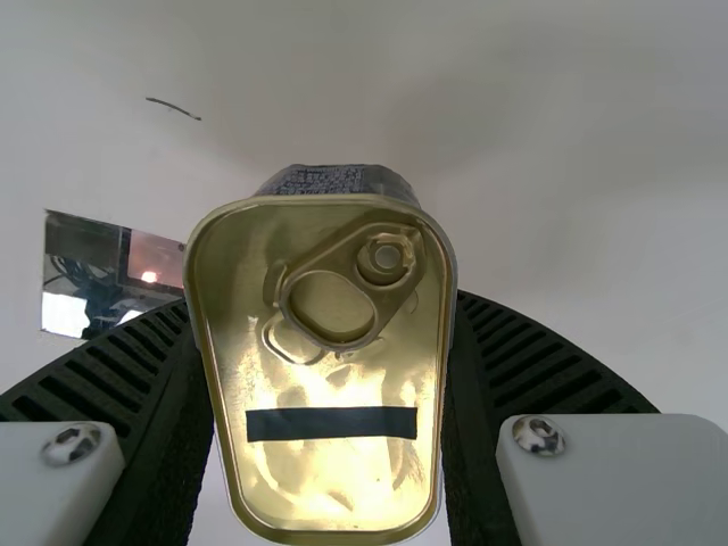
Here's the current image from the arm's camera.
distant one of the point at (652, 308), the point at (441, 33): point at (652, 308)
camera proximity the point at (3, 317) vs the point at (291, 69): point at (291, 69)
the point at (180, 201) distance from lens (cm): 20
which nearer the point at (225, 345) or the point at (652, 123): point at (225, 345)
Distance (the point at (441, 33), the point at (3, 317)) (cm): 24
